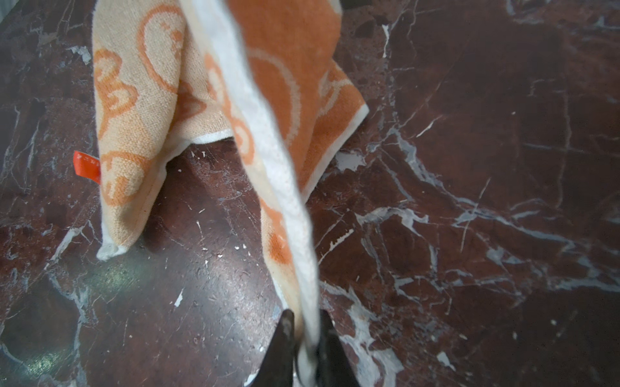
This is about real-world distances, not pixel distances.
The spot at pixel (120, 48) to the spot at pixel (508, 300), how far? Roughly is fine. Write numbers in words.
Twenty-seven centimetres

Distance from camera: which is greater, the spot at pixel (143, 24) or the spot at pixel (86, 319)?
The spot at pixel (86, 319)

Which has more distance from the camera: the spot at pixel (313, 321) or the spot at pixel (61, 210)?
The spot at pixel (61, 210)

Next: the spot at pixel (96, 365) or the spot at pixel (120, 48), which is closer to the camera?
The spot at pixel (120, 48)

